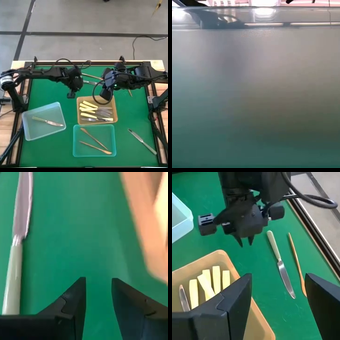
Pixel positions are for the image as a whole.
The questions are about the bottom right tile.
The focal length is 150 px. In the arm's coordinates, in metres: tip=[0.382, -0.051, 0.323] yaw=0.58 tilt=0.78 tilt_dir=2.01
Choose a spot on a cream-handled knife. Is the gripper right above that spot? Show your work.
Cream-handled knife: pixel (281, 268)
Where the gripper would land: (257, 309)
Offset right in the picture: about 0.071 m
Offset up in the picture: about 0.120 m
Picture right, in the arm's axes = (cos(yaw), sin(yaw)) = (cos(0.58), sin(0.58)) = (0.836, 0.548)
Picture up, in the arm's axes = (-sin(yaw), cos(yaw)) = (-0.548, 0.836)
Move = offset right * picture right + offset up * picture up = 0.071 * (0.836, 0.548) + 0.120 * (-0.548, 0.836) = (-0.006, 0.139) m
Target = tip + move = (0.382, -0.051) + (-0.006, 0.139) = (0.376, 0.088) m
Distance to move = sqrt((-0.006)^2 + 0.139^2) = 0.139 m
Lined up (within 0.02 m)? 0.139 >= 0.02, so no
